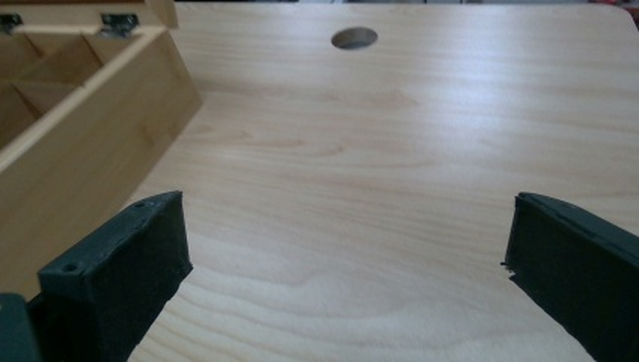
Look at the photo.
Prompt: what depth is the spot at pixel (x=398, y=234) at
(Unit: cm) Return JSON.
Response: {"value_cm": 19.6}

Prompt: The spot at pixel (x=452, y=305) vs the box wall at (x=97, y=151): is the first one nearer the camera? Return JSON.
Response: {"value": true}

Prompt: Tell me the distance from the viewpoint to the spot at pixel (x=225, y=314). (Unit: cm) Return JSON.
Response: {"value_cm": 18.0}

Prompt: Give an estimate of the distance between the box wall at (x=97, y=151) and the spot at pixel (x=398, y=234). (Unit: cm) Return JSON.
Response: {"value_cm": 20.2}

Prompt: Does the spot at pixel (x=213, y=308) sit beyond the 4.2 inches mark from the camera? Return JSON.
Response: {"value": true}

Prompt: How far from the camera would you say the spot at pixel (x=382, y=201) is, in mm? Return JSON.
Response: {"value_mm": 213}

